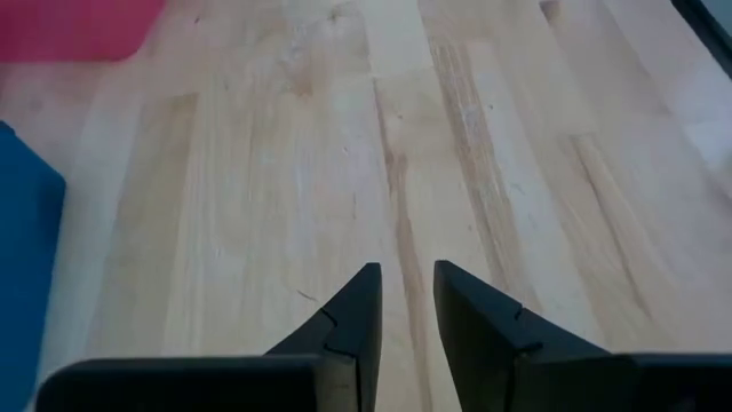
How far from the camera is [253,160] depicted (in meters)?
0.256

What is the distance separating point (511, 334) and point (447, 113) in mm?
212

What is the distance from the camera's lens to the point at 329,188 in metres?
0.238

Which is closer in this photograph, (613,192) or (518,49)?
(613,192)

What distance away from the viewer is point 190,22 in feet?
1.110

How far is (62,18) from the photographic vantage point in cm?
29.3

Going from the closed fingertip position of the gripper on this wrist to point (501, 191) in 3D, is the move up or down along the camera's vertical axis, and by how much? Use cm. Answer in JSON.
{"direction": "up", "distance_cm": 3.0}

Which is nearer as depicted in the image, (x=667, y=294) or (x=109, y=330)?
(x=667, y=294)

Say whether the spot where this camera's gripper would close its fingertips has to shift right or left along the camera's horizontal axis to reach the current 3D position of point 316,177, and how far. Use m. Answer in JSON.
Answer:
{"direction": "left", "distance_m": 0.045}

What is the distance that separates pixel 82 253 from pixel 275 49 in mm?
206

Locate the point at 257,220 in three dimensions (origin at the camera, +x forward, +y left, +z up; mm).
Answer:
(234, 70, -6)

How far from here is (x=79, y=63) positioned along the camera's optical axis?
33.0cm

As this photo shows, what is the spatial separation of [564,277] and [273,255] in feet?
0.533

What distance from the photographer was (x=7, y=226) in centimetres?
21.2

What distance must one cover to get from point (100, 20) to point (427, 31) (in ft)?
0.859

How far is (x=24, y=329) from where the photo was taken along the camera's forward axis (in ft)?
0.676

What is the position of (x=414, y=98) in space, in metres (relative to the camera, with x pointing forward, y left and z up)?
(0.264, -0.032, 0.079)

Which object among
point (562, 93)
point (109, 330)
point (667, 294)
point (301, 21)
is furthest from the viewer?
point (301, 21)

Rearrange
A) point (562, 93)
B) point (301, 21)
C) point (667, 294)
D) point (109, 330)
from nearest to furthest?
point (667, 294) → point (109, 330) → point (562, 93) → point (301, 21)

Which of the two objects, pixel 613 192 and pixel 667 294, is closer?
pixel 667 294

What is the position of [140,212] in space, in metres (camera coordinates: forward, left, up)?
(0.248, 0.154, -0.001)

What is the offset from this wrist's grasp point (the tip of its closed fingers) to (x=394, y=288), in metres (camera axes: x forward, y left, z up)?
(0.093, -0.004, -0.024)

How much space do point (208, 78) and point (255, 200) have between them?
13.1 centimetres

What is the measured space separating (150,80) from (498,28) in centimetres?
28.7

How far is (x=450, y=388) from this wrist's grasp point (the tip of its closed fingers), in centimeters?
9.9

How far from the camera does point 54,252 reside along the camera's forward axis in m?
0.240

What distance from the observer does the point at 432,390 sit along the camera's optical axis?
0.177 metres
